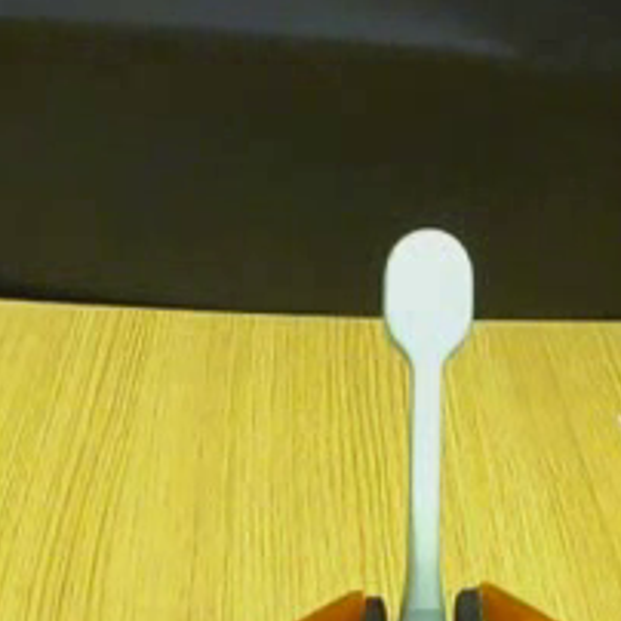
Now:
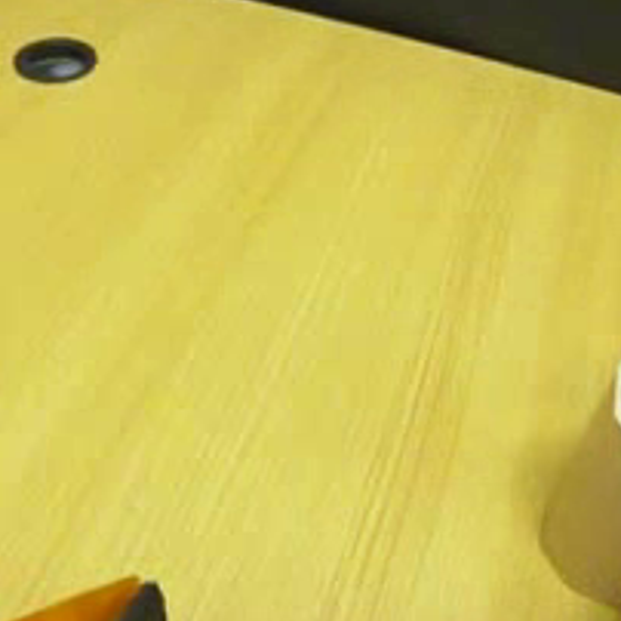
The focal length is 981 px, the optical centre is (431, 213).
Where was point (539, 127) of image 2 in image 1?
[136, 395]
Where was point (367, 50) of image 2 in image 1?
out of view
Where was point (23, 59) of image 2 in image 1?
out of view
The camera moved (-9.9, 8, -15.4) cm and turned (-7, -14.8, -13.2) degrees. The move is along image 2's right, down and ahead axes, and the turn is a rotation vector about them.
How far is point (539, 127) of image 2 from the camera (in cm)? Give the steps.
In image 1: (136, 395)
Lens distortion: too large to triangulate
Estimated depth ≈ 60.3 cm
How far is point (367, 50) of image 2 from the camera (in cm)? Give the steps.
In image 1: out of view, so can't triangulate
Estimated depth ≈ 64.1 cm
